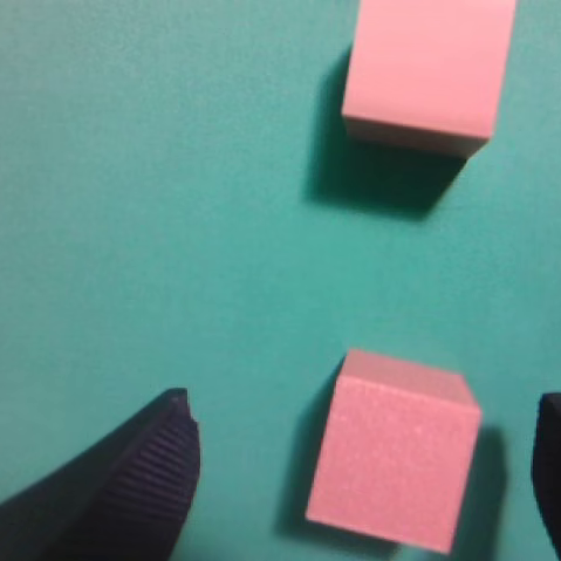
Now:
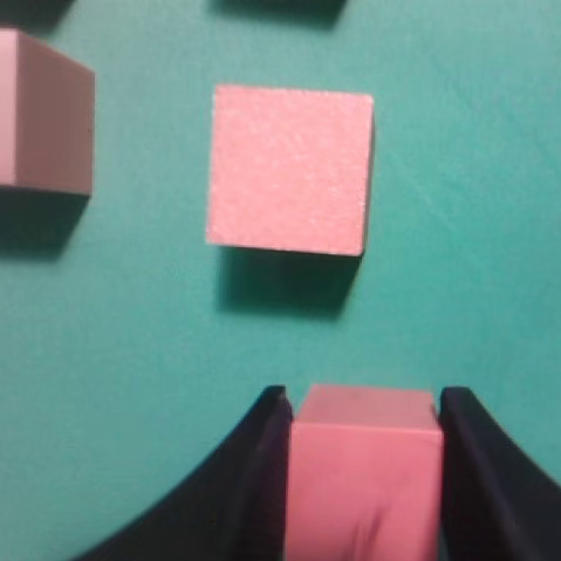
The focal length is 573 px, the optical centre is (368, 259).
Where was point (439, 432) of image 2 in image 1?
on the gripper
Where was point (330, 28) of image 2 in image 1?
out of view
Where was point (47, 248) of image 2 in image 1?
[414, 207]
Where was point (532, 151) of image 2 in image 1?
out of view
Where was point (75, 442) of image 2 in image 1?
hidden
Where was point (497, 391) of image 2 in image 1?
out of view
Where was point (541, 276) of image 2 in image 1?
out of view
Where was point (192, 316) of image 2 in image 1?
[546, 290]
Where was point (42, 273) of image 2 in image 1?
[406, 231]
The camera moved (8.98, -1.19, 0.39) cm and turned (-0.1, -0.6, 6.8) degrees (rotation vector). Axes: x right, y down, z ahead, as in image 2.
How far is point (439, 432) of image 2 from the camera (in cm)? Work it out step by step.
Match in image 1: it moves with the camera, so can't triangulate
Depth by eye ≈ 10.4 cm
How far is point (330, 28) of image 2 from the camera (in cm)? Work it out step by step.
Match in image 1: out of view, so can't triangulate
Depth by eye ≈ 13.7 cm
